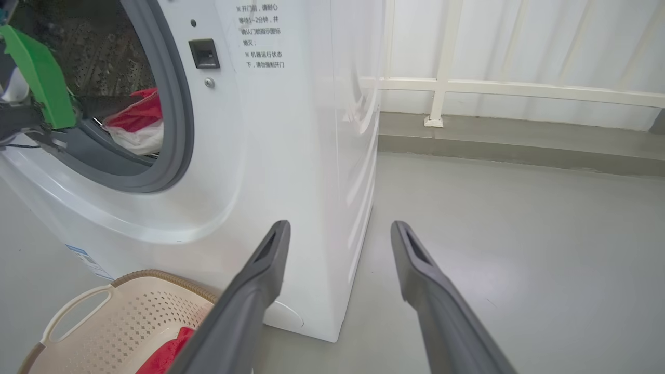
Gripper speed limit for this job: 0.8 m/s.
Input: distance from camera to the point at 276,69? Answer in a sentence.
Output: I'd estimate 17.1 centimeters.
Input: Depth to the basket at pixel 104,322, please. Tell me briefly.
Output: Somewhere near 40.1 centimeters.
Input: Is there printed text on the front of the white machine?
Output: Yes, there is.
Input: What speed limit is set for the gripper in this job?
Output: 0.8 m/s
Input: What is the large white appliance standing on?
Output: The grey floor
Input: Work out how far the point at 96,15 is from the camera's viewpoint. Answer in a sentence.
Output: I'd estimate 45.6 centimeters.
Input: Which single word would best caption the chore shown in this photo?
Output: Laundry
